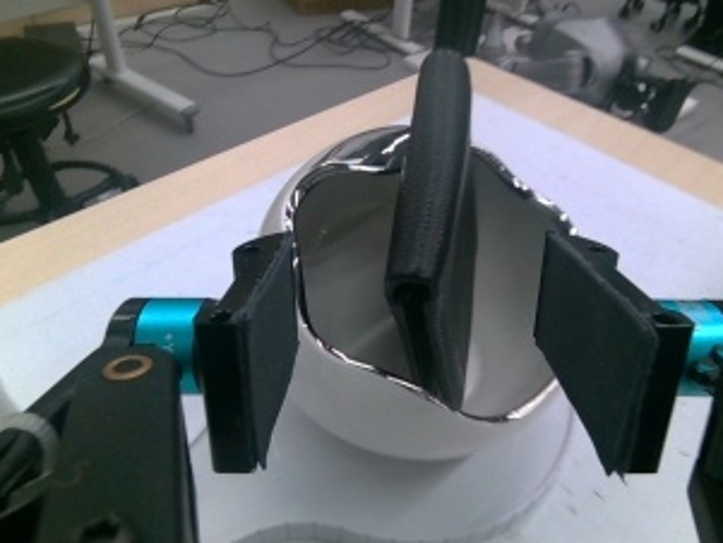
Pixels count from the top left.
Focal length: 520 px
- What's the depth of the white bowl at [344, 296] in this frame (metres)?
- 0.198 metres.
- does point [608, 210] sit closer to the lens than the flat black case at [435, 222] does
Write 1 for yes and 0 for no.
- 0
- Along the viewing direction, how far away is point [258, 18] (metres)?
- 2.303 metres.
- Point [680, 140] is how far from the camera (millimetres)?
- 1661 millimetres.
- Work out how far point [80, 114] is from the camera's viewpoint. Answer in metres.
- 1.633 metres.
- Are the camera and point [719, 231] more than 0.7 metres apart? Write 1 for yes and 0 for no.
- 0
